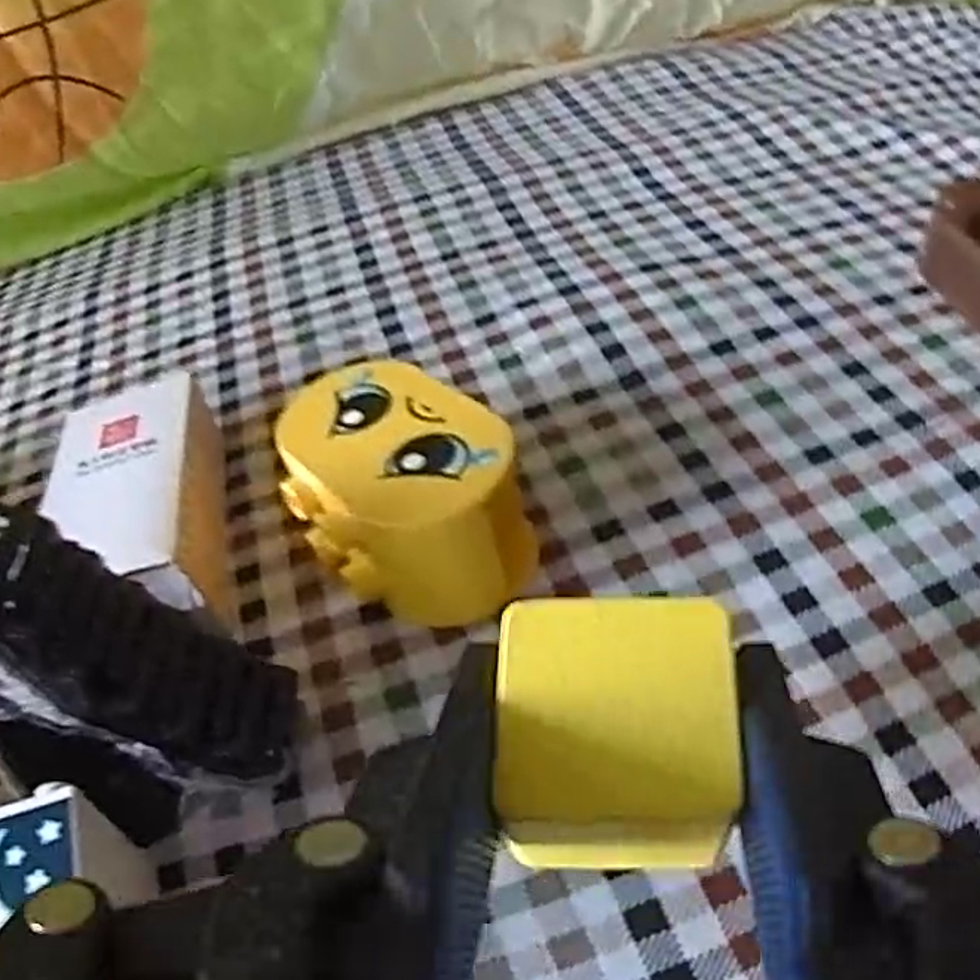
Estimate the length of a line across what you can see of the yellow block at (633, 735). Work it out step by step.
Physical size ≈ 2.9 cm
Endpoints: (493, 735), (740, 735)
Size in the image = 740 − 493 = 247 px
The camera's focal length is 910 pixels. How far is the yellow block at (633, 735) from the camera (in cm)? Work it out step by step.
Depth = focal length × physical size / size in the image = 910 × 2.9 / 247 = 10.7 cm
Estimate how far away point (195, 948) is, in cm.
6.7
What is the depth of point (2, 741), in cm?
13.2
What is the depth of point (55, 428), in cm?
25.4
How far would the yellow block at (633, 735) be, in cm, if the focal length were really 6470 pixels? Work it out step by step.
Depth = focal length × physical size / size in the image = 6470 × 2.9 / 247 = 76.0 cm
